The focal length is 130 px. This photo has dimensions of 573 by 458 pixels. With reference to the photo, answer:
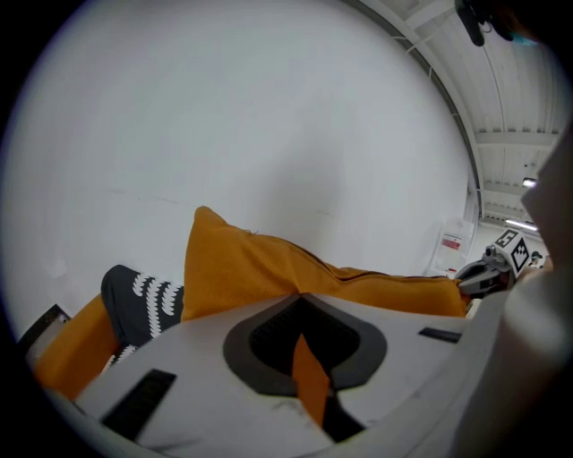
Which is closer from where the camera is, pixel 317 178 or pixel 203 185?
pixel 203 185

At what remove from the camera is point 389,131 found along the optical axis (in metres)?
0.49

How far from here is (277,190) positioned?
421mm

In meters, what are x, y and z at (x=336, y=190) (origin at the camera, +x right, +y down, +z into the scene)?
(0.160, -0.125, 0.479)

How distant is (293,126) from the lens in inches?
15.27

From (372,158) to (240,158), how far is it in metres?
0.52

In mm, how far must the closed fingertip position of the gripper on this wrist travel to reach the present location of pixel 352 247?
521

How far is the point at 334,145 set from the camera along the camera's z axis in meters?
0.44

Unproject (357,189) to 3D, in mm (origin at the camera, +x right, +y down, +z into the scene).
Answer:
(260, -139, 505)

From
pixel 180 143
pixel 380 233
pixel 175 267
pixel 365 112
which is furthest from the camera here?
pixel 380 233

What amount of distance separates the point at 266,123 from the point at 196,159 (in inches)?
9.47

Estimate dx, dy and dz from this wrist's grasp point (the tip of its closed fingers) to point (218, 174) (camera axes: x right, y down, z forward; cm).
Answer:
(-23.2, -20.0, 25.0)

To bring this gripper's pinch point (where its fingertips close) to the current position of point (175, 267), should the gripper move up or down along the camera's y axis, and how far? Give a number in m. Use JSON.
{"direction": "down", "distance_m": 0.097}

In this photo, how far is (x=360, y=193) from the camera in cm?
51.4

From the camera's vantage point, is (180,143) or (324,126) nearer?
(180,143)

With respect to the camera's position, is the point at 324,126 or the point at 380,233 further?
the point at 380,233

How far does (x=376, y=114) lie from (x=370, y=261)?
71.8cm

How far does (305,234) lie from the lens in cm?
48.5

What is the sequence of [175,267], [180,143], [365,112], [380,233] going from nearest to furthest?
[180,143] → [175,267] → [365,112] → [380,233]

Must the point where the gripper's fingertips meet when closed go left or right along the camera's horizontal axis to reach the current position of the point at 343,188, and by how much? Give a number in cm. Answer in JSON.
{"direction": "right", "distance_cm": 18.3}

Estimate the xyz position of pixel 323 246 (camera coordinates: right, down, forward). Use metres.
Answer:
(0.120, 0.090, 0.518)

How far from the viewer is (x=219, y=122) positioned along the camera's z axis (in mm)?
324

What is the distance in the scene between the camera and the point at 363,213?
0.54 metres

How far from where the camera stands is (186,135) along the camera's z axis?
0.30 meters

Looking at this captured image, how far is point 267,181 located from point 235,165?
4.19 inches

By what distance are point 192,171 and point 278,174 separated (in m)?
0.27

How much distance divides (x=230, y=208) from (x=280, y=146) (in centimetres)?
25.2
